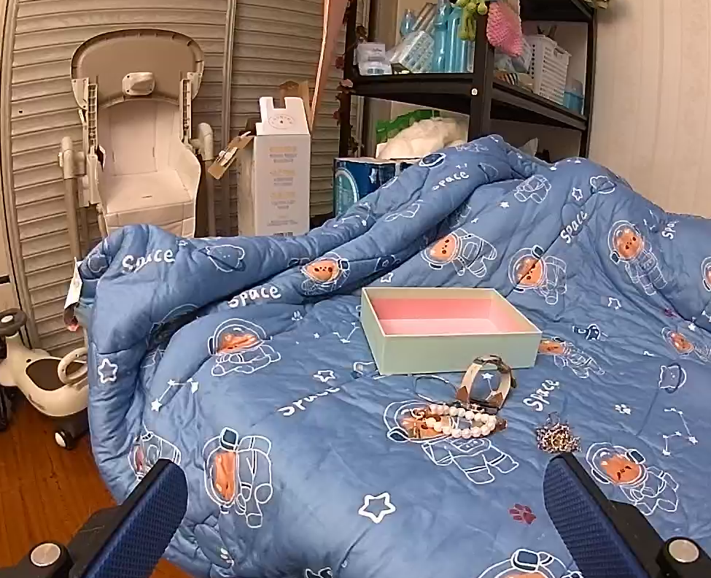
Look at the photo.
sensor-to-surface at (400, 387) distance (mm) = 472
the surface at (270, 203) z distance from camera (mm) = 891
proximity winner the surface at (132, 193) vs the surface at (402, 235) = surface at (402, 235)
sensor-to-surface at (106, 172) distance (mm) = 1315
